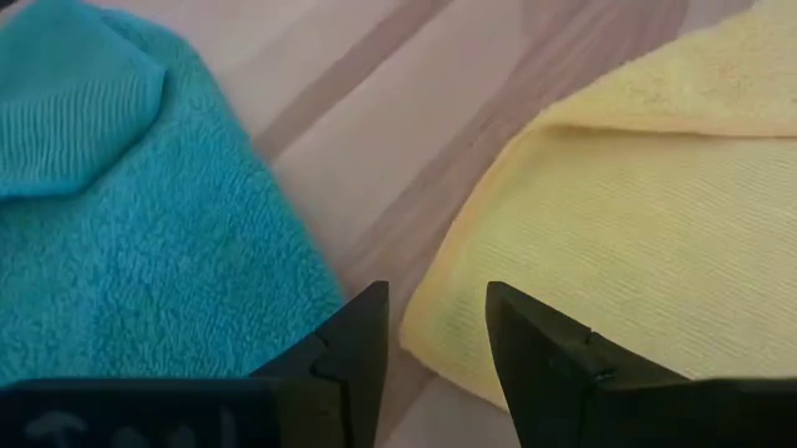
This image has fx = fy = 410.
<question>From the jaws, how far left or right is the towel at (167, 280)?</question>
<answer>Estimate: 0.081 metres to the left.</answer>
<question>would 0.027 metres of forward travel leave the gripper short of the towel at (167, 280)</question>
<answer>no</answer>
